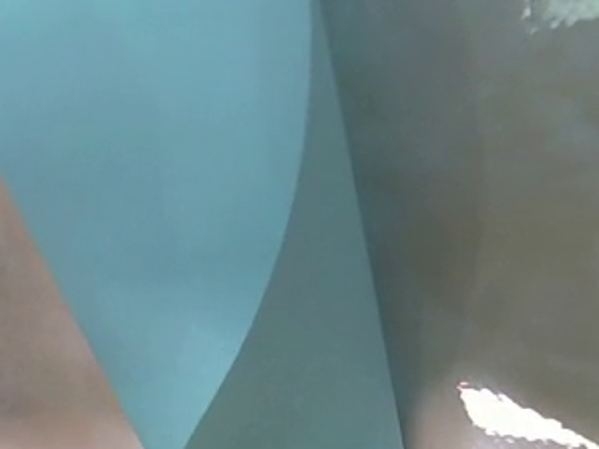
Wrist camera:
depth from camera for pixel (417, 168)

approx. 104mm

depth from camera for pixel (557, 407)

approx. 103mm

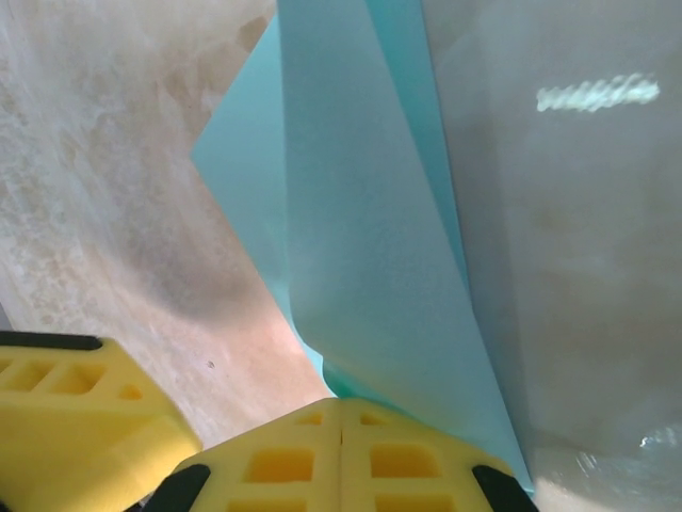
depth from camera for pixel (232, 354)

approx. 148mm

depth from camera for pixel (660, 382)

approx. 63mm

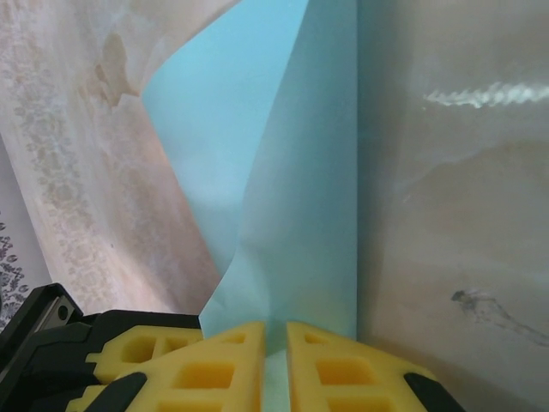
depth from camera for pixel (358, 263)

approx. 80mm

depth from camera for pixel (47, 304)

approx. 134mm

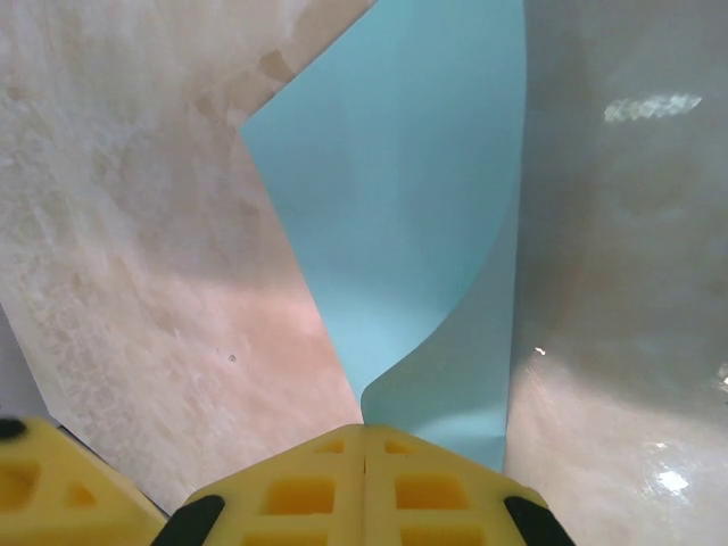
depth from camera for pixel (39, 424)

approx. 96mm

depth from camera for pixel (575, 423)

approx. 101mm

